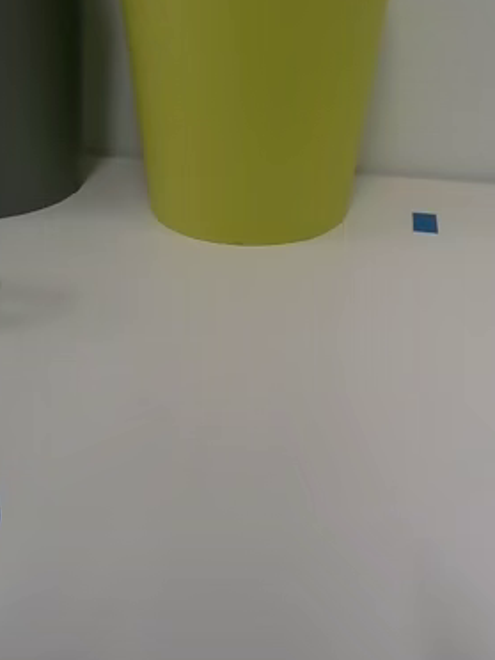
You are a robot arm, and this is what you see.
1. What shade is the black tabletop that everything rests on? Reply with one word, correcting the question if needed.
White
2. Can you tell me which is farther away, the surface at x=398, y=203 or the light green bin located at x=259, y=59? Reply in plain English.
Between the light green bin located at x=259, y=59 and the surface at x=398, y=203, the one that lies farther from the camera is the surface at x=398, y=203.
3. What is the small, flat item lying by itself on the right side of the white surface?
A blue square
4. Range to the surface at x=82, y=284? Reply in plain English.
The distance between the lens and the surface at x=82, y=284 is 17.4 inches.
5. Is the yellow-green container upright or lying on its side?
Upright
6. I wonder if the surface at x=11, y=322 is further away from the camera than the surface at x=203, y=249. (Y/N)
N.
